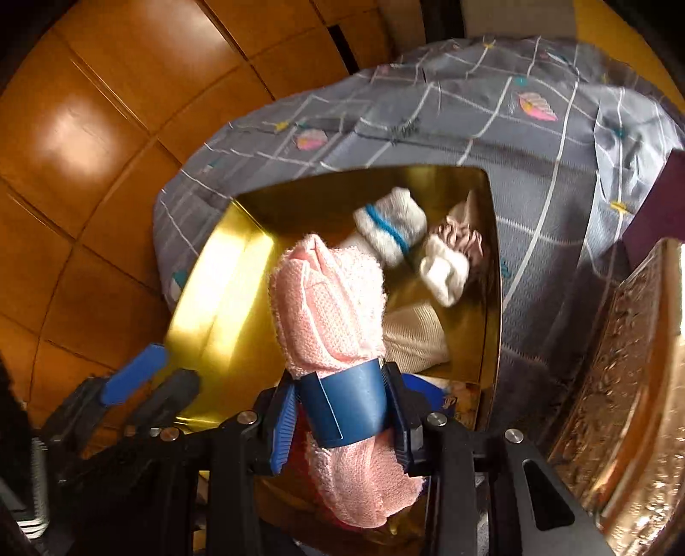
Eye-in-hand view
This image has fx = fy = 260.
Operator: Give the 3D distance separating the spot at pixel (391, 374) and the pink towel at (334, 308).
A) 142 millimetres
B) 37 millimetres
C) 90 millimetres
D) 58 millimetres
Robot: B
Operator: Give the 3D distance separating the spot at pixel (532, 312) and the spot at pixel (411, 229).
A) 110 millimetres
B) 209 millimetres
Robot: A
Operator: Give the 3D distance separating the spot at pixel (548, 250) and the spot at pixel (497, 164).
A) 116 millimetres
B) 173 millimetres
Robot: A
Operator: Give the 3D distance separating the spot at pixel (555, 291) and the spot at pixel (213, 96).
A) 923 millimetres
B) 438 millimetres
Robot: A
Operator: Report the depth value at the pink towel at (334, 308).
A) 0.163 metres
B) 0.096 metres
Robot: B
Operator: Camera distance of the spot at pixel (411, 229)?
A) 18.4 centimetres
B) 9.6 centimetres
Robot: A
